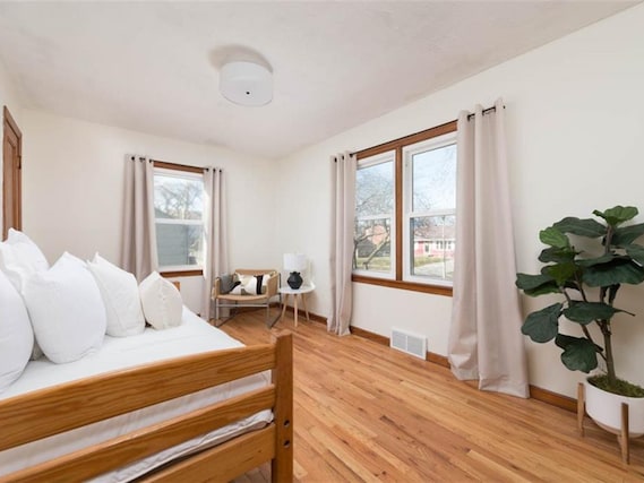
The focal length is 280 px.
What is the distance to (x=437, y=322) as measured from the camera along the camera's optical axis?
2.60 metres

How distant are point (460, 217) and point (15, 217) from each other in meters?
4.09

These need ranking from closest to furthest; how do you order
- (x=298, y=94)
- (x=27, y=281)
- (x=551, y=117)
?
(x=27, y=281) < (x=551, y=117) < (x=298, y=94)

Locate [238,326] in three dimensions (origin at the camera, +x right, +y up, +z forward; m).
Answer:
(-1.08, -1.10, 3.71)

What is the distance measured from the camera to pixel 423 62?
217cm

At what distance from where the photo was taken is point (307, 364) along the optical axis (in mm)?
2584

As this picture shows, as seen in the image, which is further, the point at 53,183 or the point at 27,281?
the point at 53,183

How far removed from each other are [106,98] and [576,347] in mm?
4142

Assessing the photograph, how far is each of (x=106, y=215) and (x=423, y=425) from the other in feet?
12.8

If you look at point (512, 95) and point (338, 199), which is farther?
point (338, 199)

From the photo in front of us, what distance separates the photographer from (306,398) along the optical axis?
6.70 feet

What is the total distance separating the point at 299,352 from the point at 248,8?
2.77m

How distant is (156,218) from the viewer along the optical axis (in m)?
3.79

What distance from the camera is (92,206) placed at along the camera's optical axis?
132 inches

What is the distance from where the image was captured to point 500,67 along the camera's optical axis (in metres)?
2.19

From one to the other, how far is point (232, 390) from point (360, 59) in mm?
2290

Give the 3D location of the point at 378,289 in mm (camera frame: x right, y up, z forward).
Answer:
(640, -533, 3172)

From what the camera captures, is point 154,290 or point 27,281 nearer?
point 27,281

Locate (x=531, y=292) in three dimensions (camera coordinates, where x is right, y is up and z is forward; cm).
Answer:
(130, -31, 173)

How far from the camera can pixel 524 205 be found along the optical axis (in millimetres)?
2094

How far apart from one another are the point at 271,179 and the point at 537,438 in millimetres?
4322

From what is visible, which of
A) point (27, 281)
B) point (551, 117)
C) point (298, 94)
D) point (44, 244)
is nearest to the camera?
point (27, 281)

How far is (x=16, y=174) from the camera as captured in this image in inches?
110
